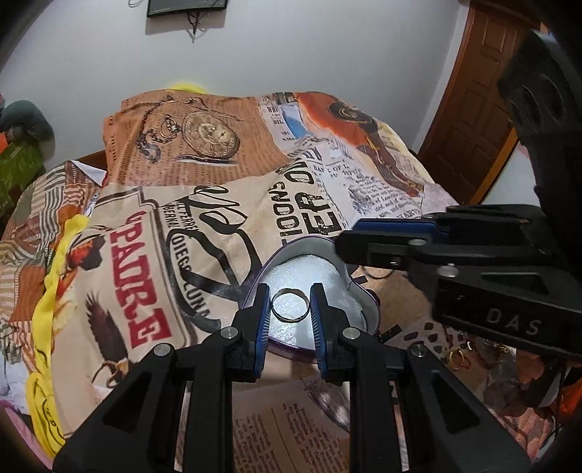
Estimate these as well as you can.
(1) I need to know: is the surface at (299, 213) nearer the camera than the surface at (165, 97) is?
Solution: yes
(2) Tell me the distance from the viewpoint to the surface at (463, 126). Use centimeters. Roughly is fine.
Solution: 132
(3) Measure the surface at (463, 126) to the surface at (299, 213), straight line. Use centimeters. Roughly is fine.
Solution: 203
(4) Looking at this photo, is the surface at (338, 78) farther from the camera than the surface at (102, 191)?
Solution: yes
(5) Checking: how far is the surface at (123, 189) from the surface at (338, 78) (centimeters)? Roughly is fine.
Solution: 144
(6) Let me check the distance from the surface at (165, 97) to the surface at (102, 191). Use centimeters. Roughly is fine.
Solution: 26
